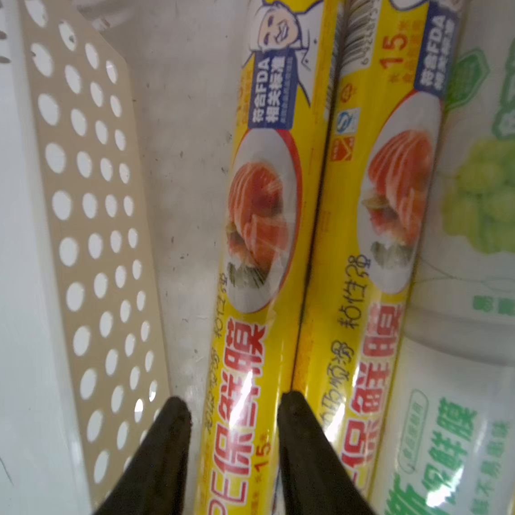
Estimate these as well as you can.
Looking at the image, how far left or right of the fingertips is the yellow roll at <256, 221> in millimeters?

right: 12 mm

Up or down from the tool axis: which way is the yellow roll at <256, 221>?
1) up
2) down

1)

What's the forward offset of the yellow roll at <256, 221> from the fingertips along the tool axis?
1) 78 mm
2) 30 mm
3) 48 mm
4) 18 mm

3)

